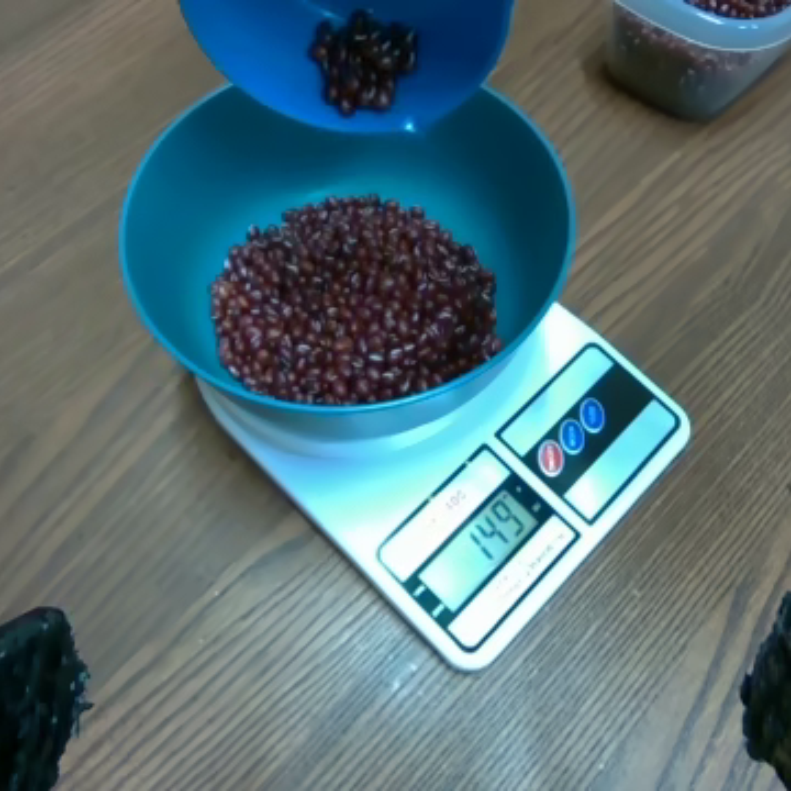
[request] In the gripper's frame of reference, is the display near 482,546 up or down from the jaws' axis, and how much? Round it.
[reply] Down: 0.11 m
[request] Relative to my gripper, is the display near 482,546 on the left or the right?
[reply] Right
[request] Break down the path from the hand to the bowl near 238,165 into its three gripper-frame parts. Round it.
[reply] Left: 0.08 m / up: 0.03 m / forward: 0.25 m
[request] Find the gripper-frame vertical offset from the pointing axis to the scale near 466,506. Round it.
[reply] Down: 0.10 m
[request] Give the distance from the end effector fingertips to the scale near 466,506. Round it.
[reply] 0.20 m
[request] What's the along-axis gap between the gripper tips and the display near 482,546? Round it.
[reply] 0.17 m
